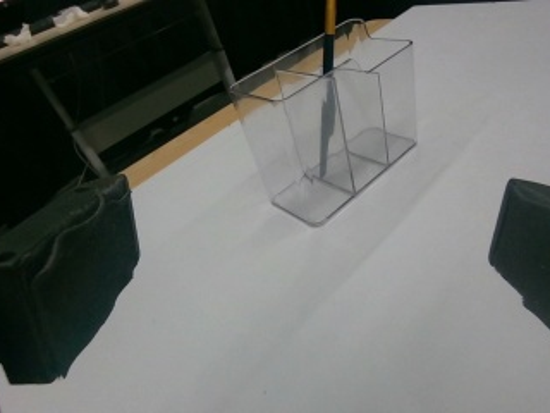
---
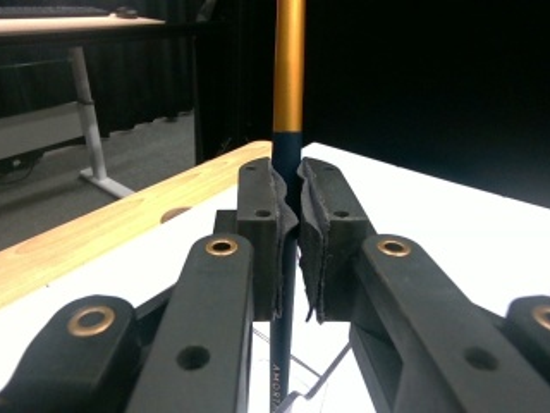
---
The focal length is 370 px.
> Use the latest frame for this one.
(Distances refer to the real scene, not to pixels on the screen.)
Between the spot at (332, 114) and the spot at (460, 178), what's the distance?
0.37 metres.
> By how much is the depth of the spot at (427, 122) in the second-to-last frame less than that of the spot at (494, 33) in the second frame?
0.43 metres.
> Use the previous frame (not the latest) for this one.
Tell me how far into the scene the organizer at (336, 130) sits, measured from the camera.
0.25 metres.
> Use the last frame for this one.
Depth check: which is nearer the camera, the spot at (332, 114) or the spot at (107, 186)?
The spot at (332, 114).
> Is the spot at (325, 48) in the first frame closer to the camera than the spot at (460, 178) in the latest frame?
Yes.
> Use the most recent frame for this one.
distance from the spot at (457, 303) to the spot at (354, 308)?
0.03 metres.
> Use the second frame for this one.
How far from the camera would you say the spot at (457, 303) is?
0.06 metres.
